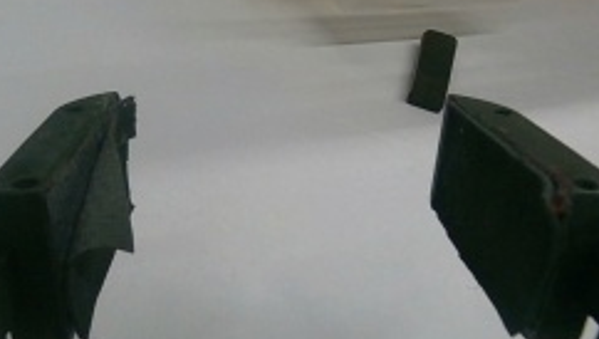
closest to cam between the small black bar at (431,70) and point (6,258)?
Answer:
Point (6,258)
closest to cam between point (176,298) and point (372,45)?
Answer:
Point (176,298)
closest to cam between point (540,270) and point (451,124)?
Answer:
Point (540,270)
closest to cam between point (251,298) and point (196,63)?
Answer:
Point (251,298)
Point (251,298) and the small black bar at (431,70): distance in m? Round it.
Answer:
0.15 metres
